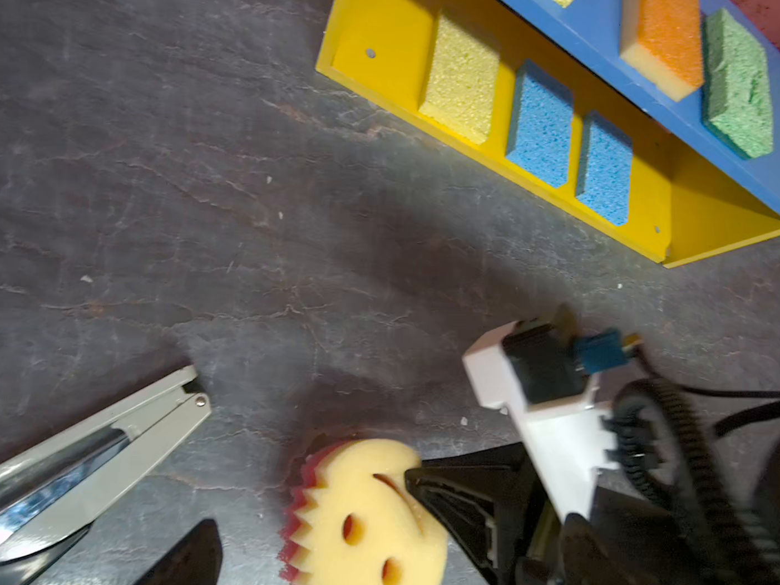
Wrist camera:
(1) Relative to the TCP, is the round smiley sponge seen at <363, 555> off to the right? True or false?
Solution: false
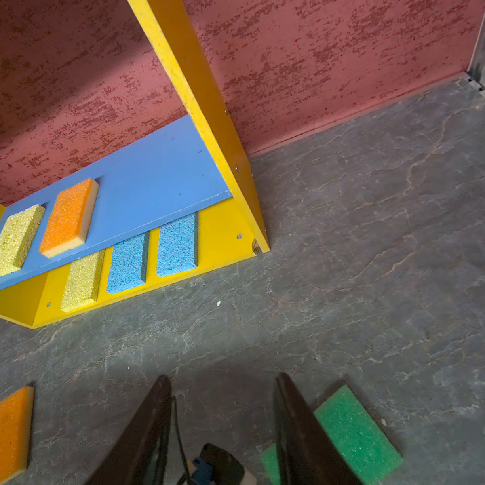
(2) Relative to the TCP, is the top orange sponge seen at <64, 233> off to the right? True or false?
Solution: false
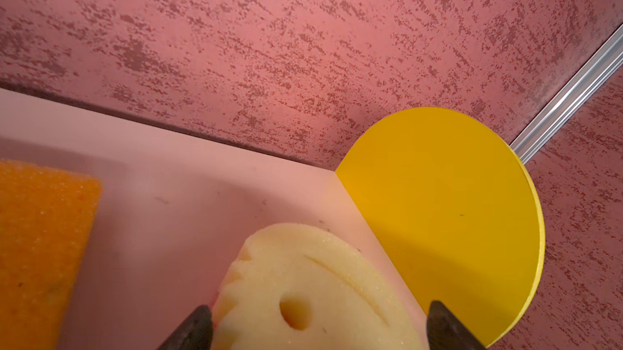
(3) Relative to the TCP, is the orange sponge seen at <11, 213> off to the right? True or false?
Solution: false
